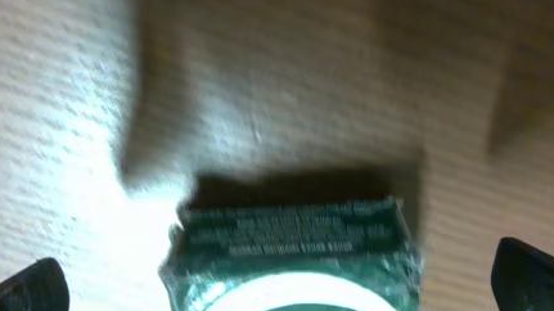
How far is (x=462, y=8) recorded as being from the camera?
100 millimetres

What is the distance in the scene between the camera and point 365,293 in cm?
9.9

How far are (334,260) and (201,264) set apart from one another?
0.031 meters

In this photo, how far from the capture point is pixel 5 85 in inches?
4.18

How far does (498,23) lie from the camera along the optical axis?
102mm

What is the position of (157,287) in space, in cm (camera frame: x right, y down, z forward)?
(-3.9, 4.3, 13.7)

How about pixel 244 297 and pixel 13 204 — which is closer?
pixel 244 297

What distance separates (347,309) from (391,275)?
13 millimetres

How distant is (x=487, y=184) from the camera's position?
12.2cm

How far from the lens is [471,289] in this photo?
0.459ft

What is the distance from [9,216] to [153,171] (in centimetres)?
4.8

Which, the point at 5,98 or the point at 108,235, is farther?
the point at 108,235

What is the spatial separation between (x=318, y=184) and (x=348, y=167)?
10 millimetres

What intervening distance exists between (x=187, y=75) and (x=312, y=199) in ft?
0.166

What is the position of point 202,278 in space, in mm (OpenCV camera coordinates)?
(-17, 28, 96)

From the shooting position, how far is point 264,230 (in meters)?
0.107

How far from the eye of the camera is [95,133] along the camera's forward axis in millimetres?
113

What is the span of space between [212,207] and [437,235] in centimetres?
6.9

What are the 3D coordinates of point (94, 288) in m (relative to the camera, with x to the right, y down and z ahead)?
(-0.059, 0.043, 0.136)

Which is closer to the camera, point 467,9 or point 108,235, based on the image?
point 467,9

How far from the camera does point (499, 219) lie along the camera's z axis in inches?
5.04
